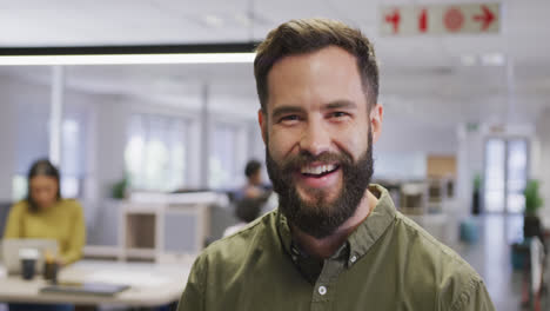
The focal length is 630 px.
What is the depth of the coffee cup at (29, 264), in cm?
360.7
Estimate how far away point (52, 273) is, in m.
3.559
